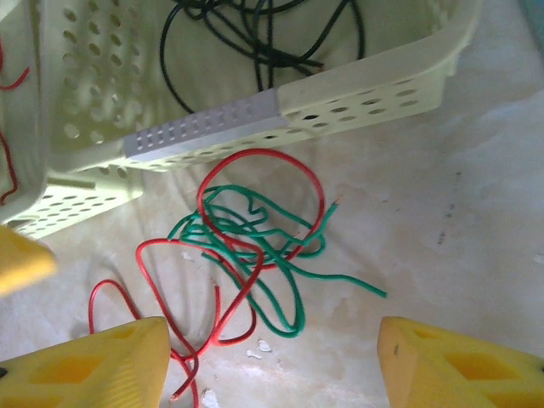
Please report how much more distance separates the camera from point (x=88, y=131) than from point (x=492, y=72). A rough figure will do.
4 cm
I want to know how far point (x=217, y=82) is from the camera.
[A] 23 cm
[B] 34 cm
[A] 23 cm
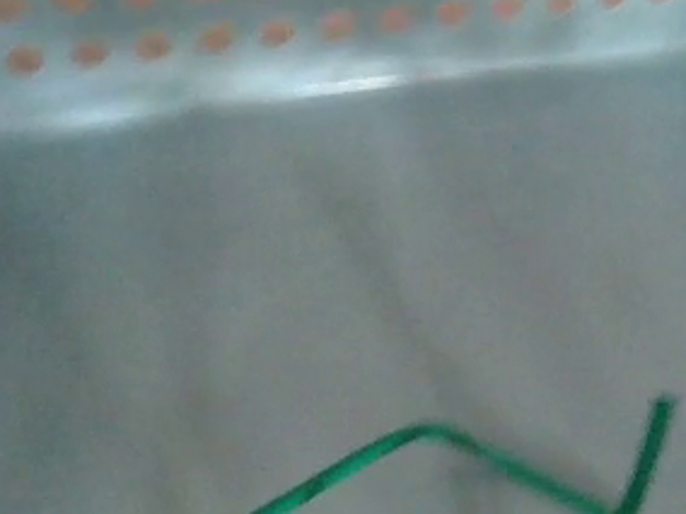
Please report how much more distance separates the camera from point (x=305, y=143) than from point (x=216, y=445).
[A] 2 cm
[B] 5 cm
[B] 5 cm
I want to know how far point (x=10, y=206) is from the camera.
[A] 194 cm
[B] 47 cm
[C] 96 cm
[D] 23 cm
[D] 23 cm
